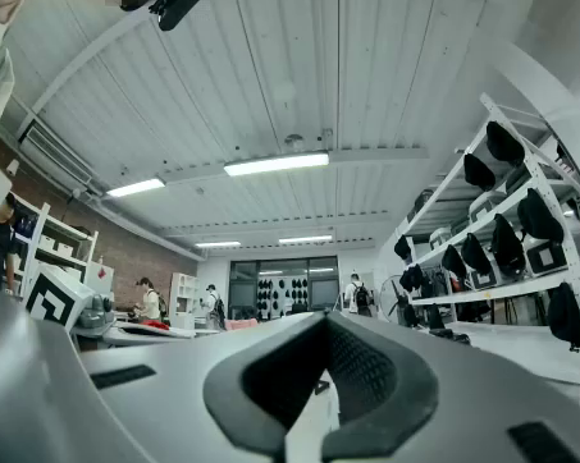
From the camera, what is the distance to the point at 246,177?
2.941m

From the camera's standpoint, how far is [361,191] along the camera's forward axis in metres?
3.154

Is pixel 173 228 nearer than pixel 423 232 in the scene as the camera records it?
No

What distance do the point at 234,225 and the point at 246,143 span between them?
2.592 metres

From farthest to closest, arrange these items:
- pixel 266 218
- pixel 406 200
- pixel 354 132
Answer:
pixel 266 218, pixel 406 200, pixel 354 132

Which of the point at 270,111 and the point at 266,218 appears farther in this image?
the point at 266,218

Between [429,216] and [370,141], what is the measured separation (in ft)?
3.862

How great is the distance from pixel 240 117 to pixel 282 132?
502 millimetres

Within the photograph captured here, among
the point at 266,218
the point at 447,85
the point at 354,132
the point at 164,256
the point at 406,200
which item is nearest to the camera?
the point at 447,85

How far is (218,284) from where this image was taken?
5.761 metres

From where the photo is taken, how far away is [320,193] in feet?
10.871

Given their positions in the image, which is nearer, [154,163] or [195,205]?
[154,163]

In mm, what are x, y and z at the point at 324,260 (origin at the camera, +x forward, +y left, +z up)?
(5483, -976, -839)

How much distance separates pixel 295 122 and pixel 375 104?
0.892 m

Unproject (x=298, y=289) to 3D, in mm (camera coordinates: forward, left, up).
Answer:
(5281, -219, -1612)

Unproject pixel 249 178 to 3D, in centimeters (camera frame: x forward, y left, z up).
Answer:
(295.7, 64.6, 81.1)

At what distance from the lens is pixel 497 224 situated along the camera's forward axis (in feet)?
2.027

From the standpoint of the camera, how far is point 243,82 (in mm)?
1552

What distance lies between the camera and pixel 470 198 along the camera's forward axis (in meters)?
1.301

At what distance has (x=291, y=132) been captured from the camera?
2094 millimetres

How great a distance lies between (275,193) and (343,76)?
7.231 feet

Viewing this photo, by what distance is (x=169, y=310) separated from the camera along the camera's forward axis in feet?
16.153

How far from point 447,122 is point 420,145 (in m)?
0.472
